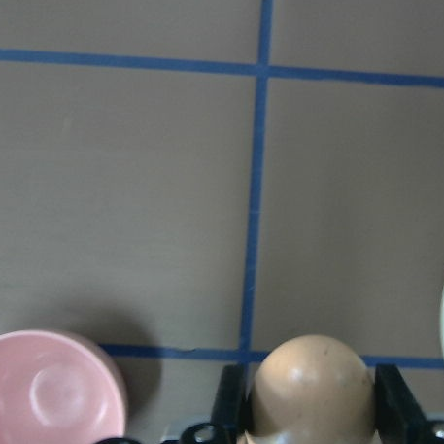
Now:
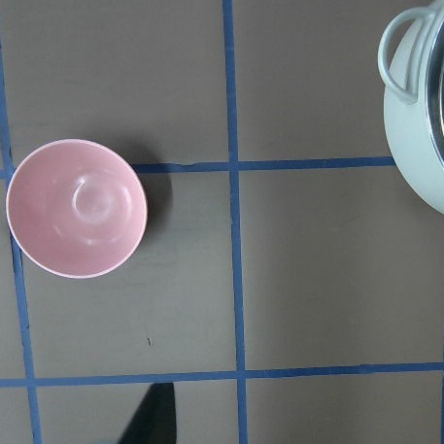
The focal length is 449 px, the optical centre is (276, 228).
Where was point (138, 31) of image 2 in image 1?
[139, 184]
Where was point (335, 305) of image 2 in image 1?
out of view
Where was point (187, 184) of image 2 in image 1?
[183, 375]
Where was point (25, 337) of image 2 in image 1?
out of view
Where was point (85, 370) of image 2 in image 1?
out of view
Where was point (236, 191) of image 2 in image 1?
hidden
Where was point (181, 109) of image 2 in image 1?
[183, 282]
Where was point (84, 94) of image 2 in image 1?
[62, 255]
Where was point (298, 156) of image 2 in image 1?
hidden
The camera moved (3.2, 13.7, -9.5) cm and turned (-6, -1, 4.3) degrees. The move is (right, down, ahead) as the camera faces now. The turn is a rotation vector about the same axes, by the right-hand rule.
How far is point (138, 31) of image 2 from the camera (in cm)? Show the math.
Same point in image 1: (139, 184)
Lens distortion: small
Without the rotation = (139, 184) rotated by (6, 1, -4.3) degrees = (141, 147)
Parallax in y = 147 - 31 = 116 px
Pixels from centre = 147 - 228 = -81 px
Depth = (focal length * move down - pixels from centre * move ahead) / parallax = (449 * 13.7 - (-81) * (-9.5)) / 116 = (6151.3 - 769.5) / 116 = 5381.8 / 116 = 46.4 cm
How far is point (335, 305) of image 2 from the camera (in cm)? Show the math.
Same point in image 1: out of view, so can't triangulate
Depth by eye: about 50.8 cm
